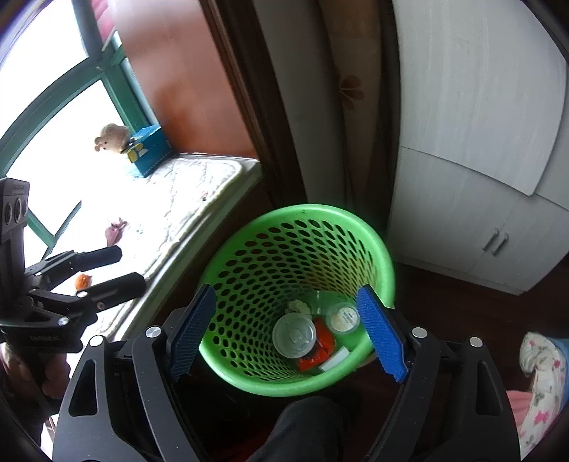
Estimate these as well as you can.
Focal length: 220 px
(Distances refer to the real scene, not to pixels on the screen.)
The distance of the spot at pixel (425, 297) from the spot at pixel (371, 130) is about 23.3 inches.
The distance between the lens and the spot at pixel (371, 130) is 21.3 inches.
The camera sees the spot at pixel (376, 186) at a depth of 27.6 inches.
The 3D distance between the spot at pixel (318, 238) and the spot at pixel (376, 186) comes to 17.8 inches.
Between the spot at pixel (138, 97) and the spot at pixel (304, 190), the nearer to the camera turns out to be the spot at pixel (304, 190).
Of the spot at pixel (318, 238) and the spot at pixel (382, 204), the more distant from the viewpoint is the spot at pixel (382, 204).
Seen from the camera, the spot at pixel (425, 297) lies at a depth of 25.3 inches.
